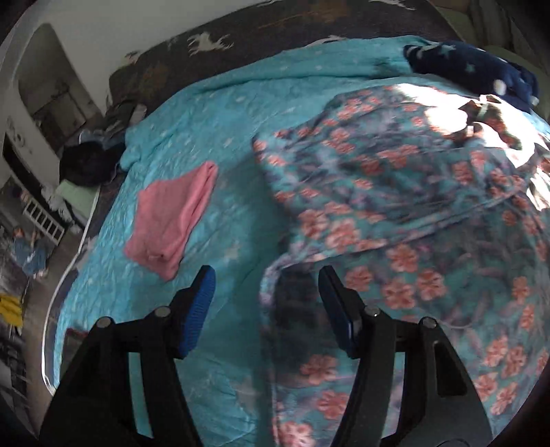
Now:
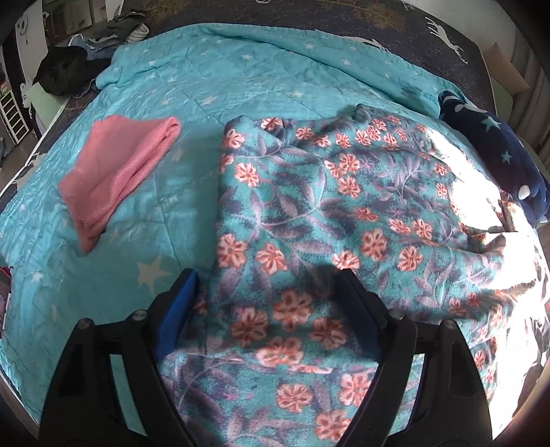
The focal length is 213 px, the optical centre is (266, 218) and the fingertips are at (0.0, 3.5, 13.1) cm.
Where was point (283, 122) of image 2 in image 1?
[287, 131]
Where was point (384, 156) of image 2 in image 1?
[362, 119]
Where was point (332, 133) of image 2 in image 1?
[321, 122]
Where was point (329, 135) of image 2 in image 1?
[319, 124]
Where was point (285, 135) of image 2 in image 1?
[292, 137]
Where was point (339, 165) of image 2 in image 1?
[333, 140]
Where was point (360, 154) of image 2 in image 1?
[345, 126]
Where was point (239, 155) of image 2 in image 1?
[267, 152]
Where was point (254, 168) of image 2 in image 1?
[280, 157]
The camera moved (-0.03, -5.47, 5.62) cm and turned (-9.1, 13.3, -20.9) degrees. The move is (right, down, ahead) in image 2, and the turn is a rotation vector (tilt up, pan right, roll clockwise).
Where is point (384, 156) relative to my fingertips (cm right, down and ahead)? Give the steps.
Match in image 1: (362, 119)
Lens distortion: too large to triangulate
Depth by eye ~ 16.0 cm
Right of the camera ~ 10.3 cm
Down from the camera ~ -5.4 cm
Offset = (right, down, depth) - fingertips = (10.3, -5.4, 16.0) - (0.0, 3.5, 13.1) = (10.3, -8.9, 2.9) cm
Between the fingers? no
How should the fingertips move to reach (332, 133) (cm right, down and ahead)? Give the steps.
Match in image 1: (321, 122)
Lens distortion: too large to triangulate
Depth by eye ~ 17.0 cm
Right of the camera ~ 5.7 cm
Down from the camera ~ -7.4 cm
Offset = (right, down, depth) - fingertips = (5.7, -7.4, 17.0) - (0.0, 3.5, 13.1) = (5.7, -10.9, 3.9) cm
Between the fingers? no
